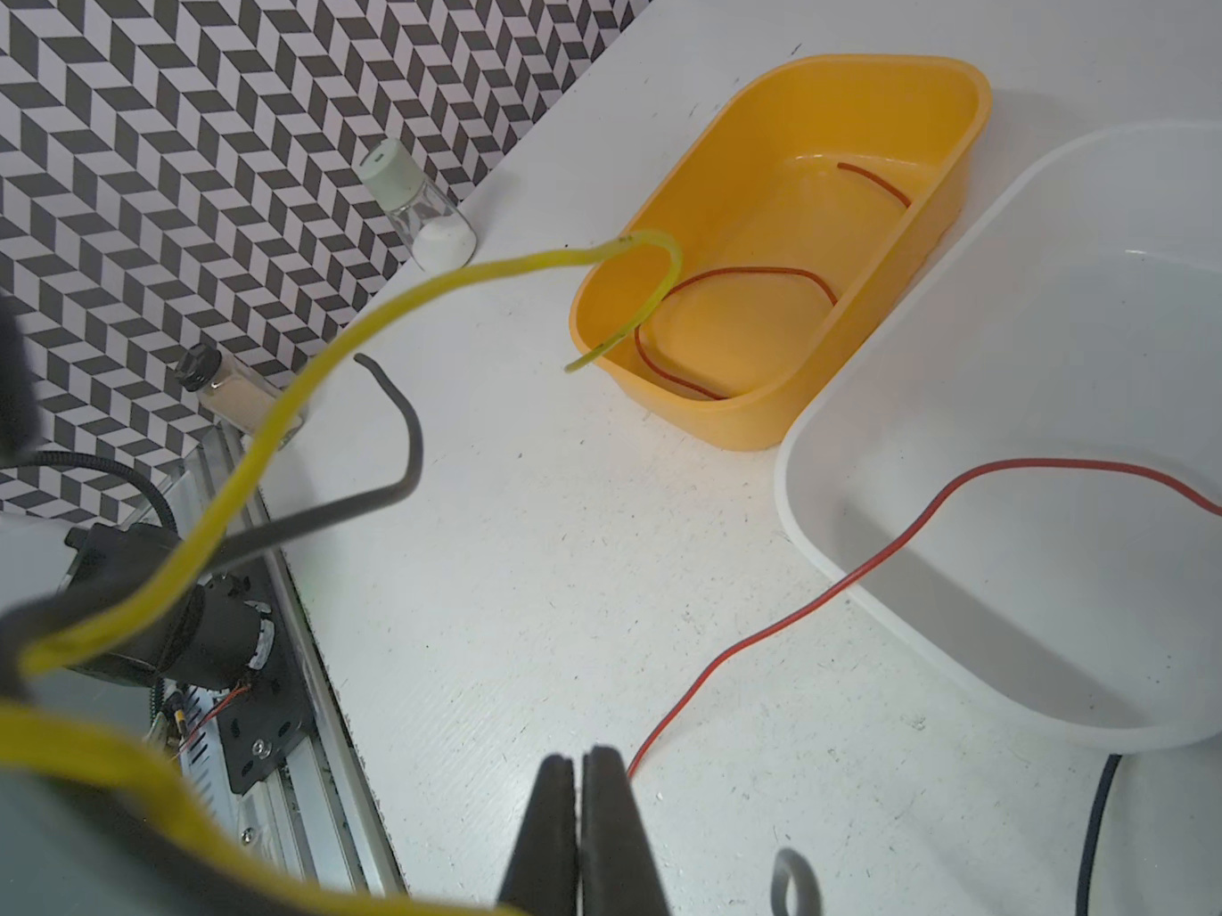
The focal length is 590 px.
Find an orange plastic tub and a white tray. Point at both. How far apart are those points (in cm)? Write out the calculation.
Orange plastic tub: pixel (758, 200), depth ≈ 46.6 cm
White tray: pixel (1132, 323), depth ≈ 29.8 cm
Gap in the image plane ≈ 17.7 cm
Depth gap = 46.6 − 29.8 = 16.8 cm
Total distance = √(gap in the image plane² + depth gap²) = √(17.7² + 16.8²) = 24.4 cm
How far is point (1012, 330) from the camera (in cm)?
32.5
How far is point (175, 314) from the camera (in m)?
0.619
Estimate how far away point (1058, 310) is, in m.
0.320
